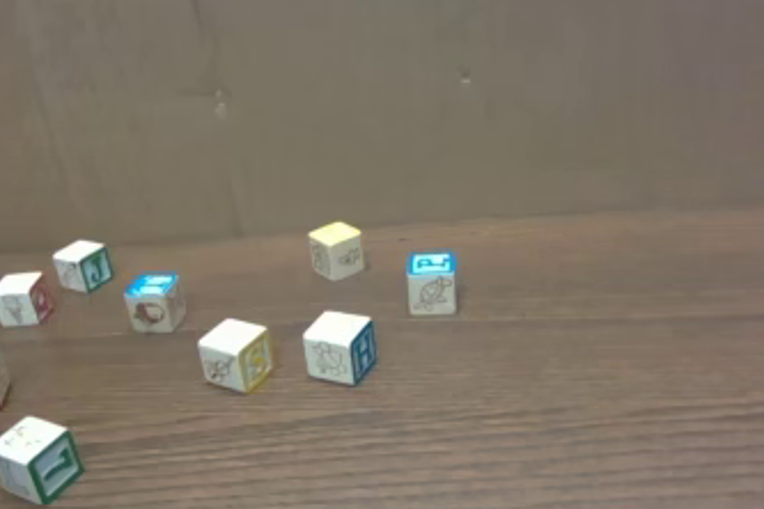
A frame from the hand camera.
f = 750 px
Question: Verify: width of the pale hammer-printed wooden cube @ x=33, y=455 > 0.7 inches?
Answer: Yep

